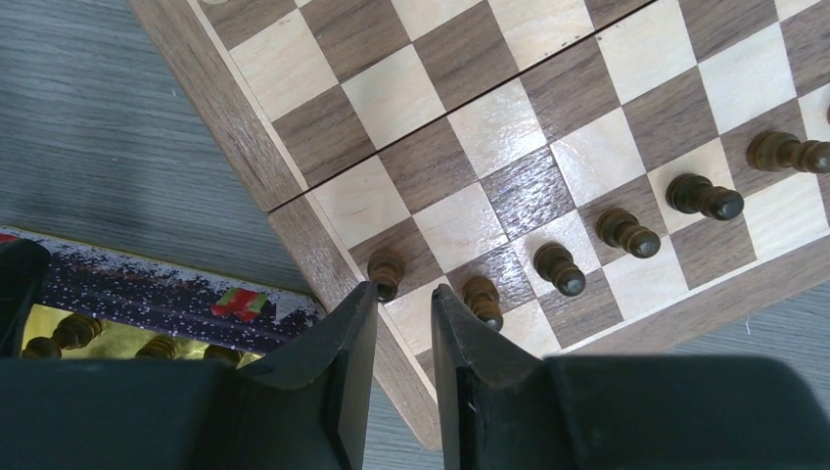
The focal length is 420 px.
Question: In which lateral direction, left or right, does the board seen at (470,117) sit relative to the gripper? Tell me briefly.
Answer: Pretty sure it's right.

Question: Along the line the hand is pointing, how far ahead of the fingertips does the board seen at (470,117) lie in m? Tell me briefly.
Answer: Still 0.058 meters.

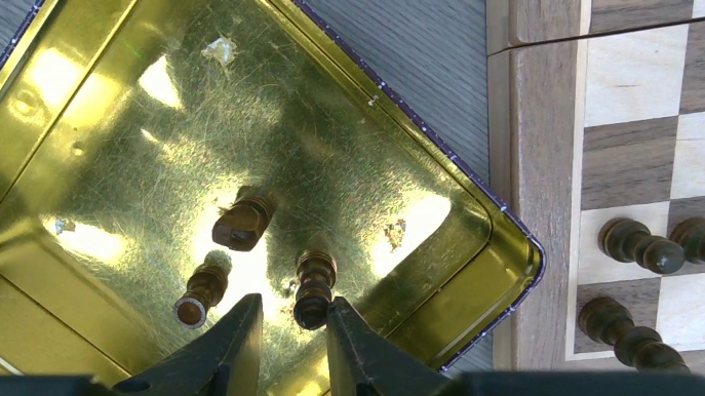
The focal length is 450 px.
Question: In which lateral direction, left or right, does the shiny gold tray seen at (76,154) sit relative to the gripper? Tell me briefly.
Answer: Pretty sure it's left.

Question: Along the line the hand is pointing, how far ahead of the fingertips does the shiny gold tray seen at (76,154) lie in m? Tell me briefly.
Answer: Still 0.069 meters.

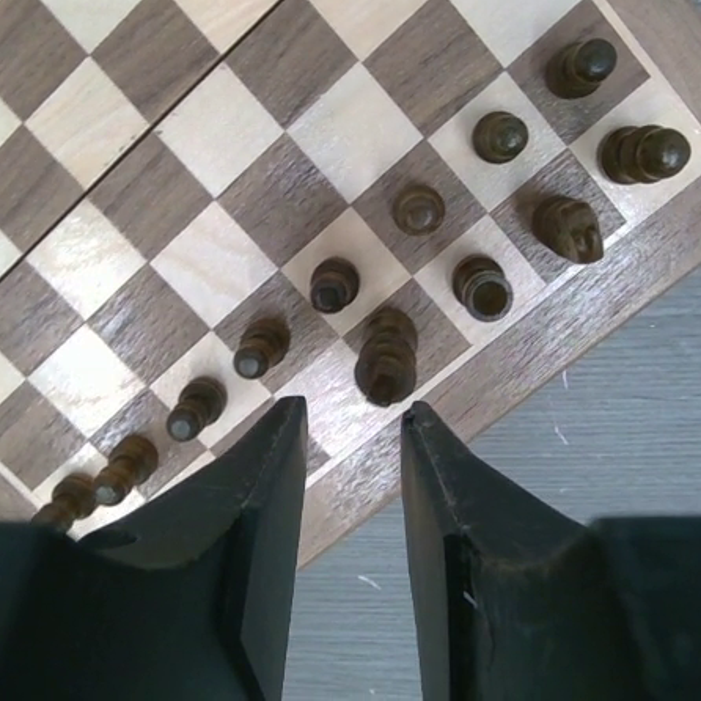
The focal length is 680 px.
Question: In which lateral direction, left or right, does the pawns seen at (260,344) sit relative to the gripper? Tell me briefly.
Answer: Pretty sure it's left.

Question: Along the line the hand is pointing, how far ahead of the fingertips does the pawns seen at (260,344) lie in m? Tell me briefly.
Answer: Still 0.045 meters.

